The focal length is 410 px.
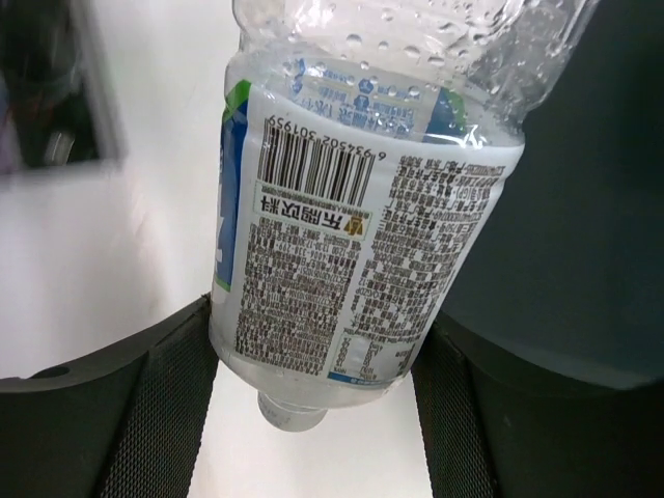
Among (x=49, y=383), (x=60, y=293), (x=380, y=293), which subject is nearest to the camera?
(x=49, y=383)

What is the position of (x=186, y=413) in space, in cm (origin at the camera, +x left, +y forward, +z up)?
(4.0, 11.0, -4.3)

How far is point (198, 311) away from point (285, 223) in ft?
0.188

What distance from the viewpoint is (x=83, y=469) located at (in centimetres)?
6.8

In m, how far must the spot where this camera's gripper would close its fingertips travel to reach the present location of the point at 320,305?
0.055

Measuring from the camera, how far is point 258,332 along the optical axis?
0.337 feet

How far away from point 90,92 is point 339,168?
428 mm

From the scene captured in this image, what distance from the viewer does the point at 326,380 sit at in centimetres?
10.6

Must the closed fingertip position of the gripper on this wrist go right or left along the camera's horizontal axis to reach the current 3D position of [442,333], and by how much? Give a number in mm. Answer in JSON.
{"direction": "right", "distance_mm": 35}

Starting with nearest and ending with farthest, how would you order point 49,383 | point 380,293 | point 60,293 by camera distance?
1. point 49,383
2. point 380,293
3. point 60,293

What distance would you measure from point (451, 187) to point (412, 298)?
28 millimetres

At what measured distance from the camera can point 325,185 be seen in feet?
0.259

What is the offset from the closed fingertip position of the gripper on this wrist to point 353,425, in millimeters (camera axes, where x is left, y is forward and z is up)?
(-28, 271, -161)

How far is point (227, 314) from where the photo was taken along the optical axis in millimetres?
104

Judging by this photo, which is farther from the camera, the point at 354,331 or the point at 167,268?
the point at 167,268

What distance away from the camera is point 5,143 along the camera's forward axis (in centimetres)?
36.9

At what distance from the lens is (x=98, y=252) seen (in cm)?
37.7

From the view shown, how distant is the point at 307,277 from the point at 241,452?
35.9cm

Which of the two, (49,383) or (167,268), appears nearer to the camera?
(49,383)

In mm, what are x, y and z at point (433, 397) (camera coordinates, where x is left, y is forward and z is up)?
(-26, 106, -37)

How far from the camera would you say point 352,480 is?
412 mm

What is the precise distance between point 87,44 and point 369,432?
1.614 feet

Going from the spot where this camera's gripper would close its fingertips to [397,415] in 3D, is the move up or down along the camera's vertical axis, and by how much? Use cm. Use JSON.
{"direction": "down", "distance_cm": 15.5}

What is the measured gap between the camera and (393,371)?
4.19 inches

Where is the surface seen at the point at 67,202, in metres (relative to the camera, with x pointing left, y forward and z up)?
(0.248, 0.377, 0.049)

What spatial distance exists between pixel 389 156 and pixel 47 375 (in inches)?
3.04

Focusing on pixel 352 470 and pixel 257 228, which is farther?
pixel 352 470
